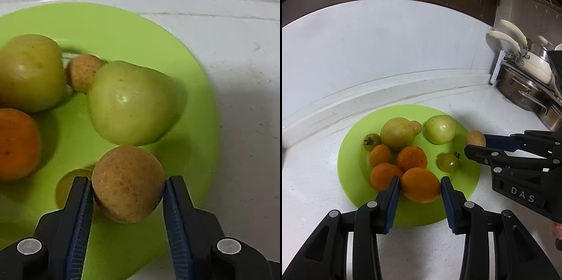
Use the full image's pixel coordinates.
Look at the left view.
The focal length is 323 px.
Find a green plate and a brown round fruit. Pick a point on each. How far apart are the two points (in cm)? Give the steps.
Green plate: at (197, 100), depth ≈ 19.4 cm
Brown round fruit: at (127, 184), depth ≈ 10.8 cm
Gap across the image ≈ 5.1 cm
Depth gap = 19.4 - 10.8 = 8.6 cm
Distance = √(gap across the image² + depth gap²) = √(5.1² + 8.6²) = 10.0 cm
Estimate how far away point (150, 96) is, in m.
0.164
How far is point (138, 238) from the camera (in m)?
0.148
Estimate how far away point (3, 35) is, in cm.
24.4
